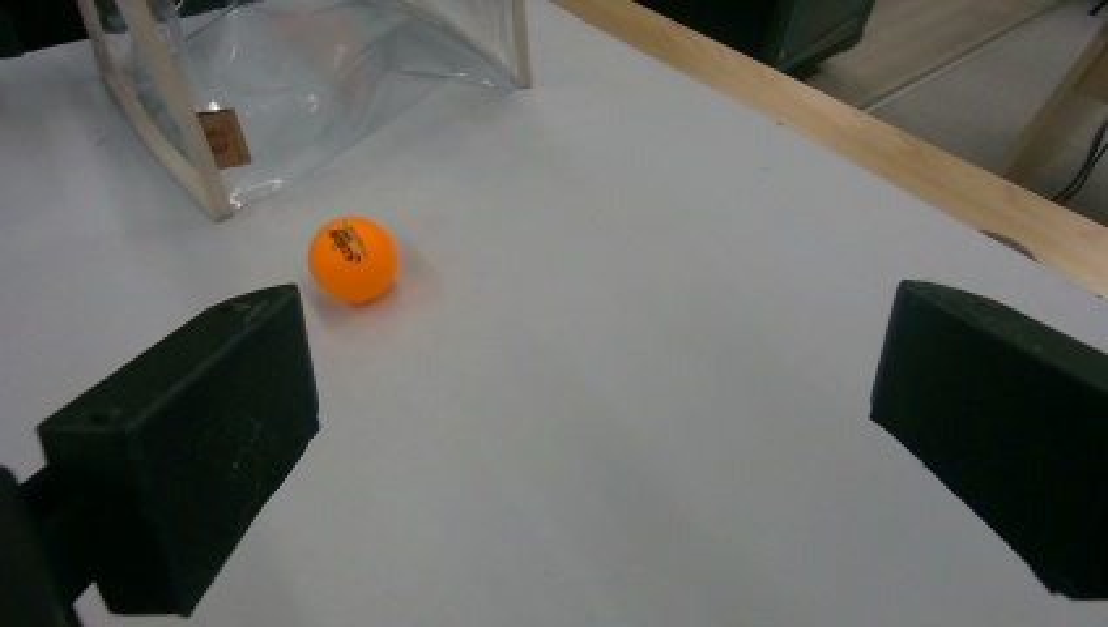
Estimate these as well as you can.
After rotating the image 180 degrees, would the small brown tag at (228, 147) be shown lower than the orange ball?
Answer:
yes
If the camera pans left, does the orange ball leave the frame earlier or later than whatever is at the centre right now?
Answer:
later
